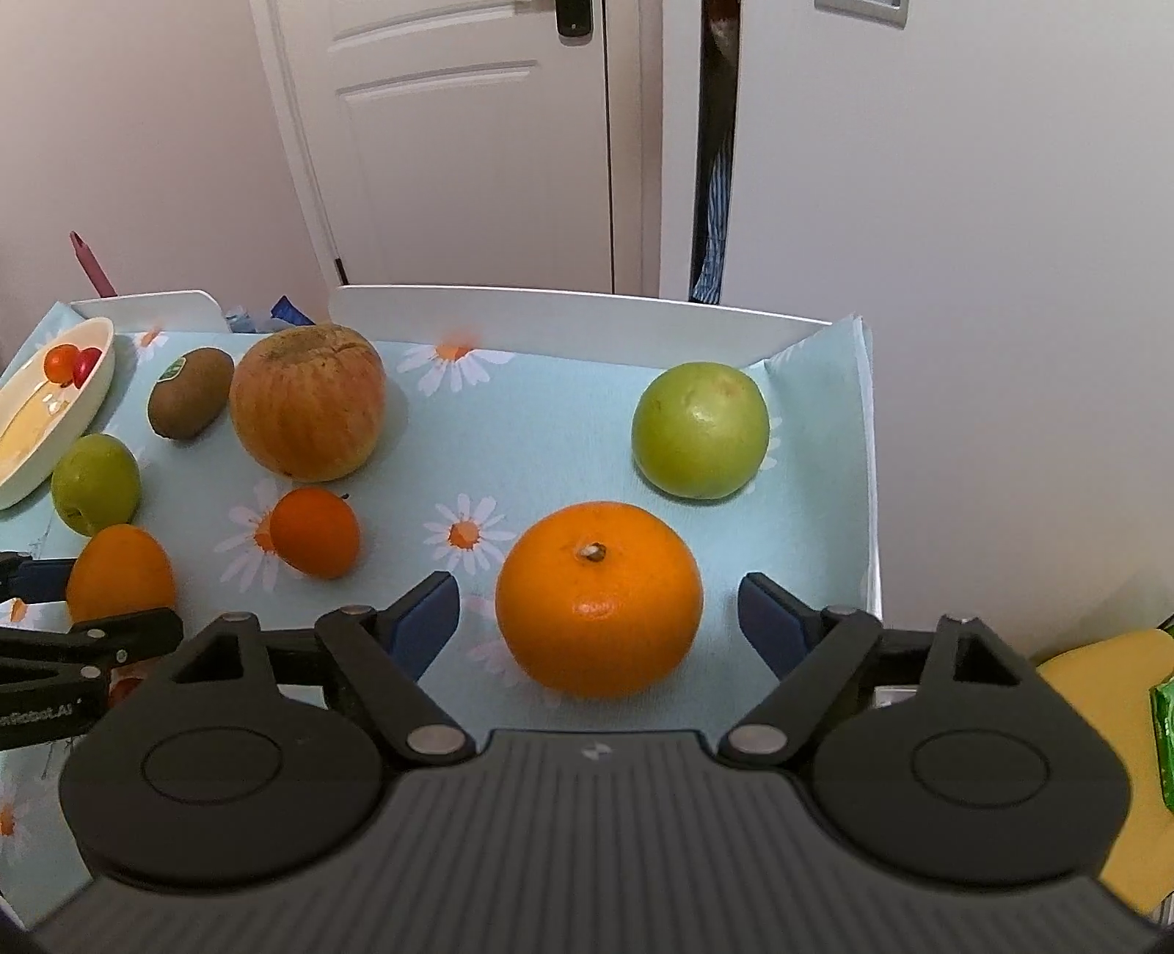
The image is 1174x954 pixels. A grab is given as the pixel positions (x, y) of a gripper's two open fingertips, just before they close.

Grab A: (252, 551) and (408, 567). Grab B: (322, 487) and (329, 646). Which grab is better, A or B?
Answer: A

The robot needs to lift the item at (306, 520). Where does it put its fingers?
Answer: [[259, 546], [405, 550]]

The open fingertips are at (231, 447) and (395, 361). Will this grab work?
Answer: Yes

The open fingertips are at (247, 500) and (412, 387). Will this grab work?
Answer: No

